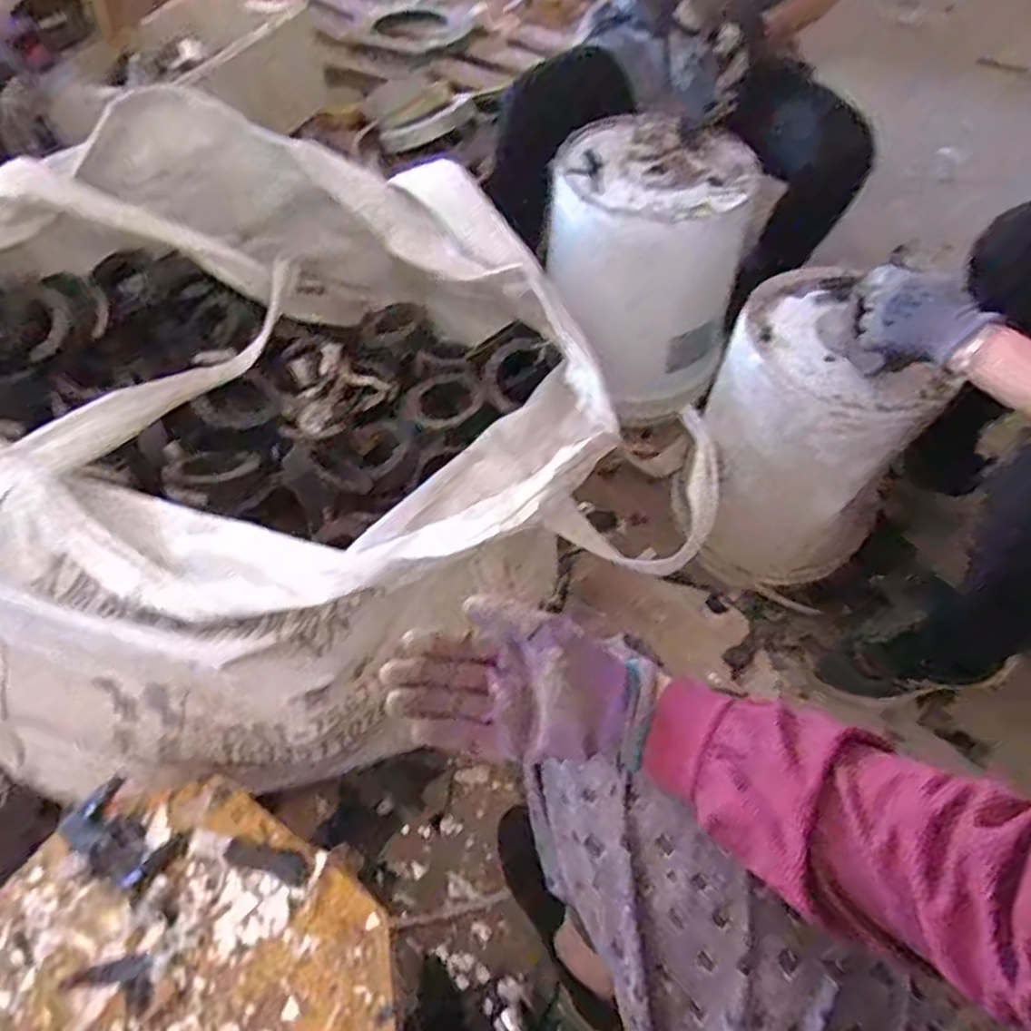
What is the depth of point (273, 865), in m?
0.61
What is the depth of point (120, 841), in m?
0.61
